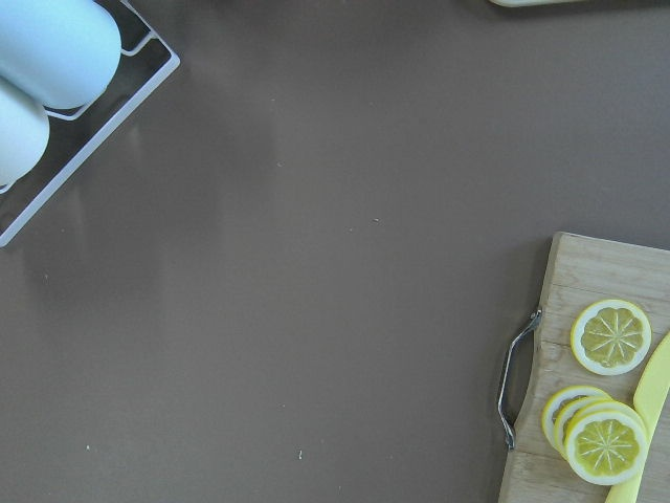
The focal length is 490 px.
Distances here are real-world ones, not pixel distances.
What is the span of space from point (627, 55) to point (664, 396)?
0.860 ft

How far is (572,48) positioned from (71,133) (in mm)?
401

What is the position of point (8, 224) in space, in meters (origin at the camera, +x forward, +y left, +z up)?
(0.408, 0.274, 0.025)

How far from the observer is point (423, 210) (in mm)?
386

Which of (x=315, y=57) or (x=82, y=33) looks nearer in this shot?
(x=82, y=33)

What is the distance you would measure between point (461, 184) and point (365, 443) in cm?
22.3

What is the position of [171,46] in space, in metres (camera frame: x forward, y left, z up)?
(0.394, 0.133, 0.168)

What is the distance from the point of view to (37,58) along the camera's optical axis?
0.925 ft

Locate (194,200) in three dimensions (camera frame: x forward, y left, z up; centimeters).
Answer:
(39.9, 11.6, 4.4)

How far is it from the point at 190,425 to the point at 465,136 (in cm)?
32.7

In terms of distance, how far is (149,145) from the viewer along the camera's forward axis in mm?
400

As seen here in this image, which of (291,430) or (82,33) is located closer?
(82,33)

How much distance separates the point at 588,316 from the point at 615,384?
6.0 centimetres

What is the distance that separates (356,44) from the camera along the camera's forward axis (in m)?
0.383

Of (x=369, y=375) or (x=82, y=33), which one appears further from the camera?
(x=369, y=375)

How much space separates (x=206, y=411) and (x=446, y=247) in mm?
240

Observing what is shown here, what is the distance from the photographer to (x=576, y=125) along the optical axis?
0.374m

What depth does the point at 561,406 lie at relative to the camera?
1.207 feet

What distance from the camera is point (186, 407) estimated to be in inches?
16.13

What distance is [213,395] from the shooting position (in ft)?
1.336

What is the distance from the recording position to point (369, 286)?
392 millimetres
